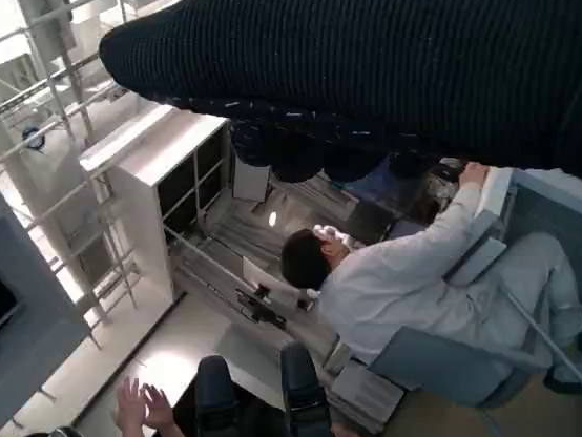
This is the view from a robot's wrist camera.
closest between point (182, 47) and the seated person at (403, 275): Point (182, 47)
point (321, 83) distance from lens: 2.4 inches
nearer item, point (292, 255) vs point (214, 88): Point (214, 88)
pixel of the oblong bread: Oblong bread not visible
